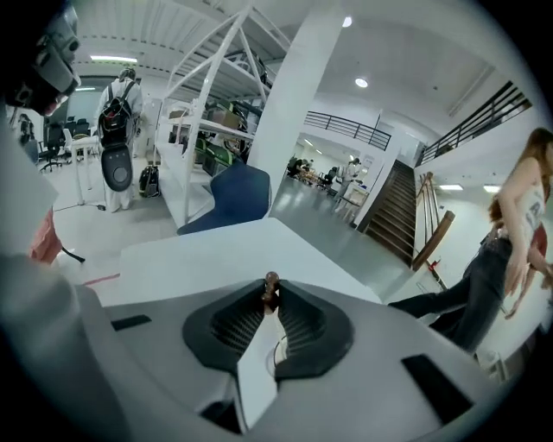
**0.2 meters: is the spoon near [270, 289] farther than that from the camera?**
no

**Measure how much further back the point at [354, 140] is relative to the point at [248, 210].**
4.08 meters

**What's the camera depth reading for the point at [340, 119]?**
5.06 meters

